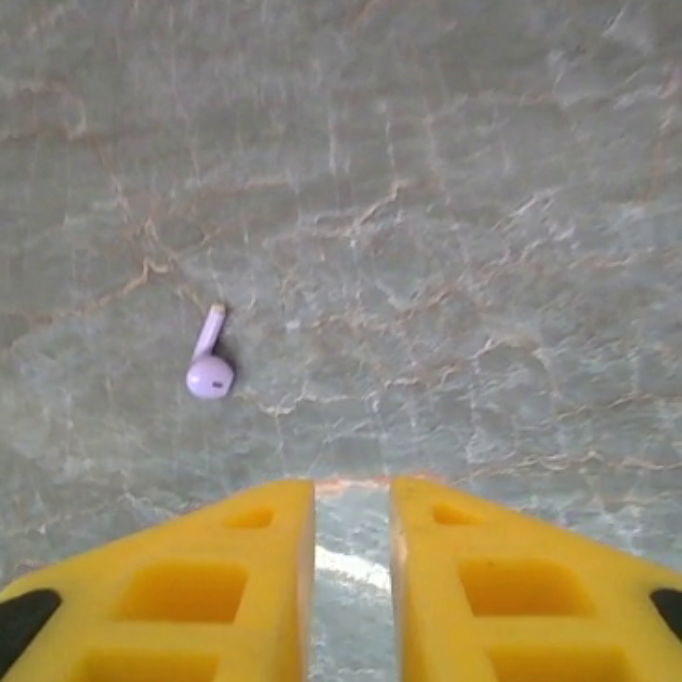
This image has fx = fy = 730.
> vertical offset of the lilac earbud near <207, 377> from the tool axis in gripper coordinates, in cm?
Down by 8.6 centimeters.
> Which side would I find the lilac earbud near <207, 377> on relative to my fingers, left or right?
Left.
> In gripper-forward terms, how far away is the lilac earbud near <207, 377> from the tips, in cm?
Around 14.3 centimeters.
